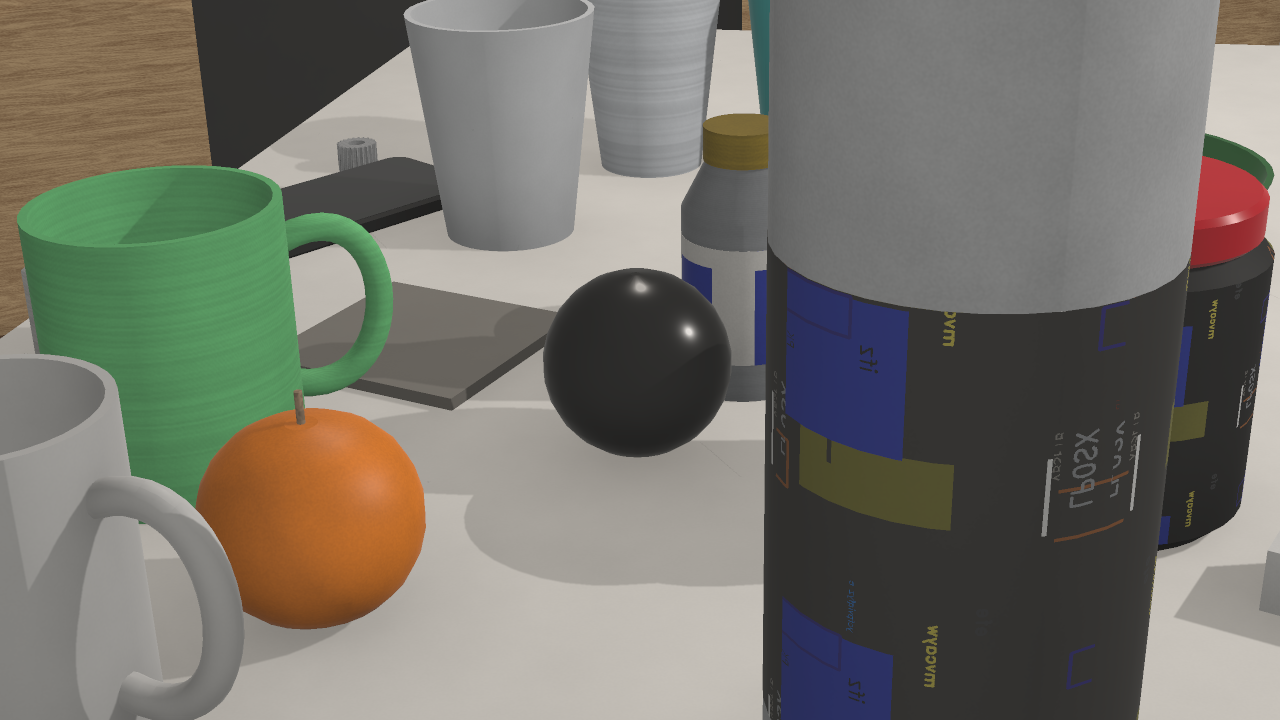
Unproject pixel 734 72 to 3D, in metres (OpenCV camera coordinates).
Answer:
(0.061, -0.185, 1.117)

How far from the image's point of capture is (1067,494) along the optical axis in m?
0.345

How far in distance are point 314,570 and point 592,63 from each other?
473mm

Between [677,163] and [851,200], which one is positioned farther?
[677,163]

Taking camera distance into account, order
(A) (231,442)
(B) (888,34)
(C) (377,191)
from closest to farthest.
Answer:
1. (B) (888,34)
2. (A) (231,442)
3. (C) (377,191)

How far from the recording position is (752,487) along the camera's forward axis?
1.954 feet

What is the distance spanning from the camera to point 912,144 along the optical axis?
0.319m

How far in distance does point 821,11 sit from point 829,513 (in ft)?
0.342

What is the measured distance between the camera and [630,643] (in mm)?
508

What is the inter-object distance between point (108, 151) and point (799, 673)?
296.8cm

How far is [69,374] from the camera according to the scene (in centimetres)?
45.4

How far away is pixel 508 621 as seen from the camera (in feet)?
1.707

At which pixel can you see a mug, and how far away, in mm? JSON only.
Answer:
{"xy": [188, 303], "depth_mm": 553}

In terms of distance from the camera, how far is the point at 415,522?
50.7cm

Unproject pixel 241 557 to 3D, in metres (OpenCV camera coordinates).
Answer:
(-0.112, 0.056, 0.488)

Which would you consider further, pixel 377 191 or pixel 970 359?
pixel 377 191

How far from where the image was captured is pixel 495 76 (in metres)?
0.773

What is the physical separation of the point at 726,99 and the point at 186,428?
55.9 cm
